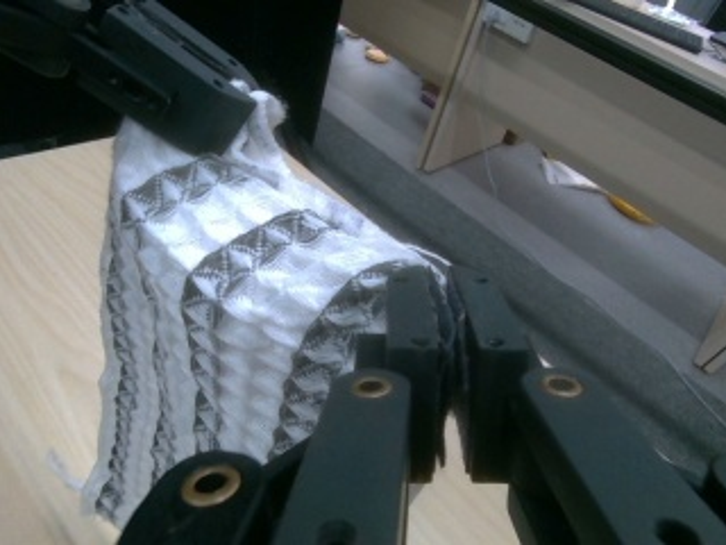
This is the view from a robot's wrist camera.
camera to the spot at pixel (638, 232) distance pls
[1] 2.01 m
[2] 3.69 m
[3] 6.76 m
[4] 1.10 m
1
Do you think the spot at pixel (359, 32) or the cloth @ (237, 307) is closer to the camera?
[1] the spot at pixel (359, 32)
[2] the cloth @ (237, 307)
2
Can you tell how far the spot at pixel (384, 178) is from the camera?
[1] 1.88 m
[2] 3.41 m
1
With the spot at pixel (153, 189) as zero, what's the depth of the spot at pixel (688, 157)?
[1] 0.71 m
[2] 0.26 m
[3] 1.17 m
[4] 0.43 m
3
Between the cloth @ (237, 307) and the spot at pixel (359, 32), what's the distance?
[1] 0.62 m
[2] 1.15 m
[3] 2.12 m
3
